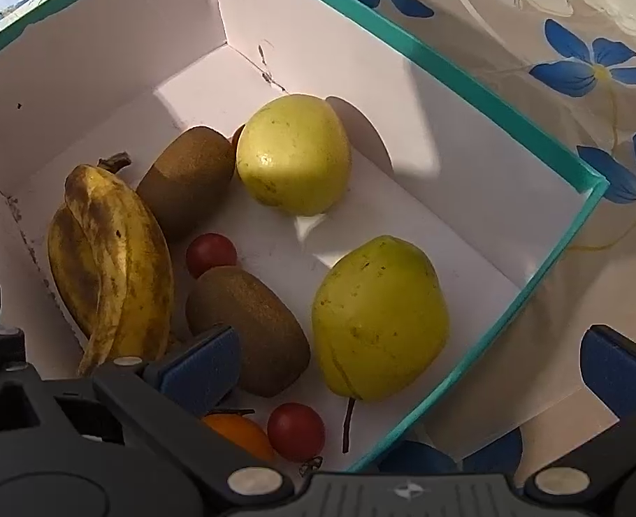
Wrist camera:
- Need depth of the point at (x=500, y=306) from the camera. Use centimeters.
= 26.4
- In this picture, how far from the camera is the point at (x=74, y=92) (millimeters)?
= 311
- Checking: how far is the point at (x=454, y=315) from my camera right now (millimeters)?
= 266
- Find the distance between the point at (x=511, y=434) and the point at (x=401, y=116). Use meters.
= 0.169
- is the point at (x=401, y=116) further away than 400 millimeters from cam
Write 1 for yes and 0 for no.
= 0
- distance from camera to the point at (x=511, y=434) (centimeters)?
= 23.3
